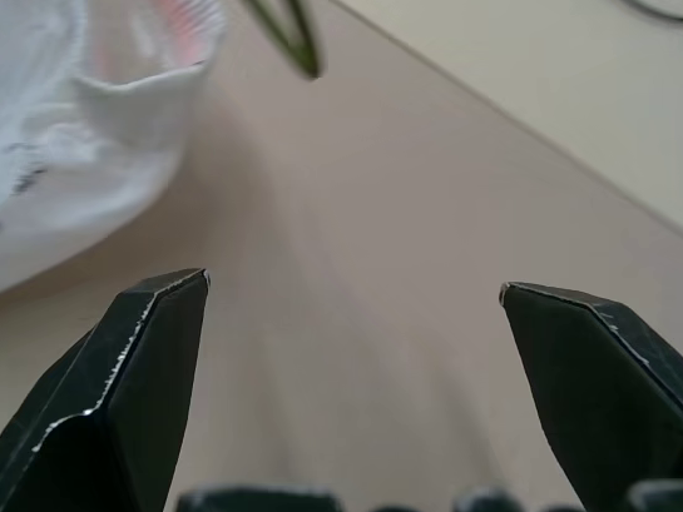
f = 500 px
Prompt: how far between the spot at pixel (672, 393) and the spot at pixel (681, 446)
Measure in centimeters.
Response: 0.6 cm

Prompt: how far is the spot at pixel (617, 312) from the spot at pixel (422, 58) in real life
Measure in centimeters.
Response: 27.7 cm

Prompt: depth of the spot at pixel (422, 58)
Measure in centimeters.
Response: 31.7 cm

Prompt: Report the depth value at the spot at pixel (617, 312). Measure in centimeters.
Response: 7.5 cm

